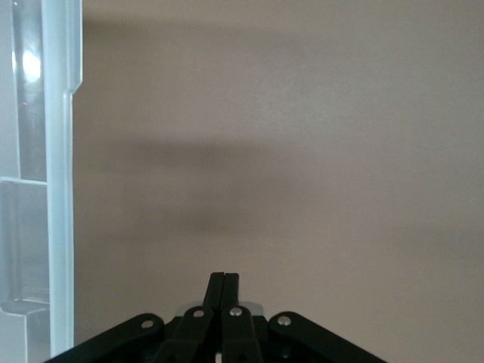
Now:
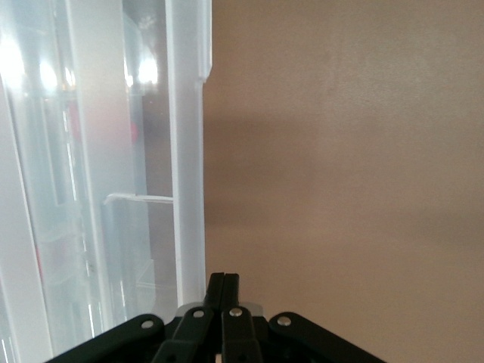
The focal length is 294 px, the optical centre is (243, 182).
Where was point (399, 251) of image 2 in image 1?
[155, 225]
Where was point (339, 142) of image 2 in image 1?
[95, 128]
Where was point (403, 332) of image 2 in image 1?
[169, 300]
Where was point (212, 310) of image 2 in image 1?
on the gripper
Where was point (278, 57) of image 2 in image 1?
hidden
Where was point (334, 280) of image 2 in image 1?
[106, 252]
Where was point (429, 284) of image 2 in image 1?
[183, 255]
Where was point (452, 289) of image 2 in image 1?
[202, 259]
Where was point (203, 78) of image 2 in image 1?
moved
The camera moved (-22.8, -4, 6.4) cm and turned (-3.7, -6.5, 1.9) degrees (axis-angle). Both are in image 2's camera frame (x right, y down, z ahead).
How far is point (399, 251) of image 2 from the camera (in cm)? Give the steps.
In image 1: (155, 225)
Lens distortion: small
Corrected for the turn = (155, 225) rotated by (3.7, 6.5, -1.9) degrees = (192, 207)
Parallax in x = 192 - 399 = -207 px
Pixels from centre = 192 - 243 = -51 px
Depth = (focal length * move right - pixels from centre * move ahead) / parallax = (294 * (-22.8) - (-51) * 6.4) / (-207) = (-6703.2 - (-326.4)) / (-207) = -6376.8 / (-207) = 30.8 cm
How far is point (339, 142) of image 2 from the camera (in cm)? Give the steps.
In image 1: (95, 128)
Lens distortion: small
Corrected for the turn = (95, 128) rotated by (3.7, 6.5, -1.9) degrees = (131, 116)
Parallax in x = 131 - 339 = -208 px
Pixels from centre = 131 - 243 = -112 px
Depth = (focal length * move right - pixels from centre * move ahead) / parallax = (294 * (-22.8) - (-112) * 6.4) / (-208) = (-6703.2 - (-716.8)) / (-208) = -5986.4 / (-208) = 28.8 cm
